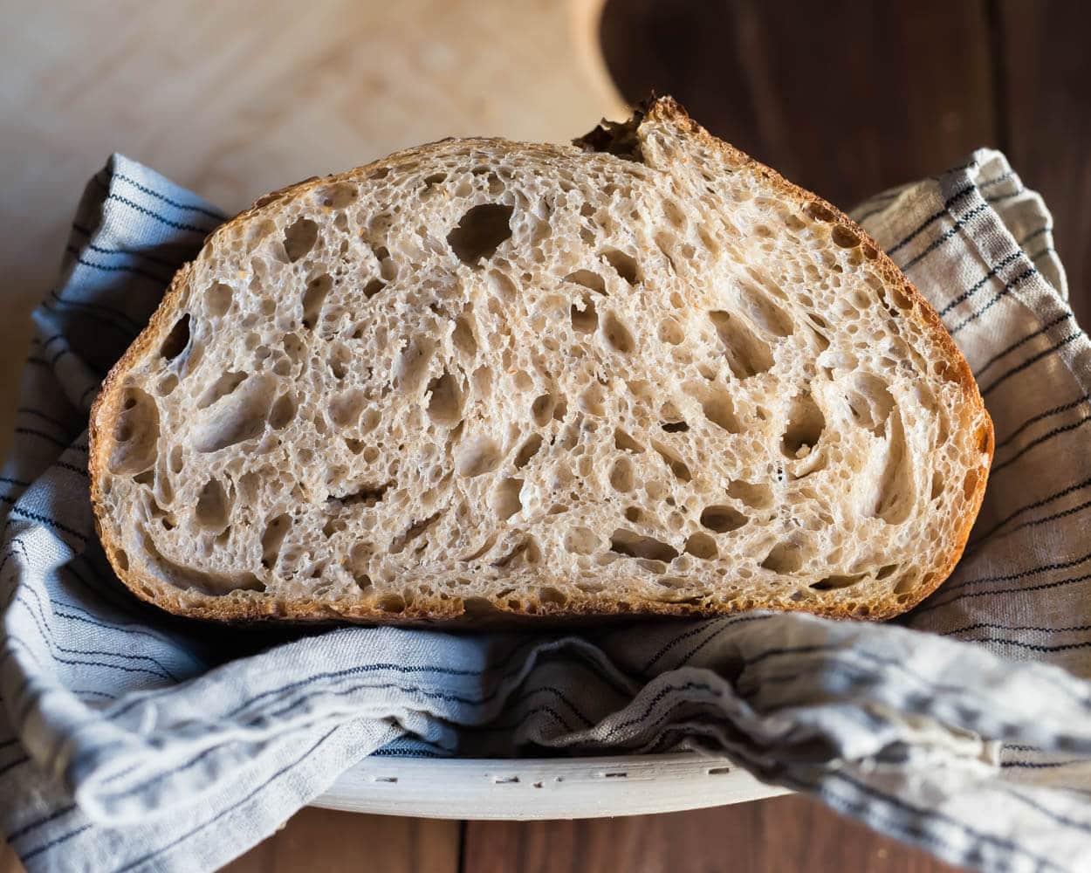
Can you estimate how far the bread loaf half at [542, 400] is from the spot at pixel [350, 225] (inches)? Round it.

2 in

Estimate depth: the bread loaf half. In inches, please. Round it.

12 in

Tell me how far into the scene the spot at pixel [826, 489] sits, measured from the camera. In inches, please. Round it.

12 in

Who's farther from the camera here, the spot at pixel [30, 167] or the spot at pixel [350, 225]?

the spot at pixel [30, 167]

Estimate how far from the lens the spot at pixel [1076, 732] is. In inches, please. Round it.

10 in

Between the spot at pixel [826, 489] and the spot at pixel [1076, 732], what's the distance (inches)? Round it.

3 in

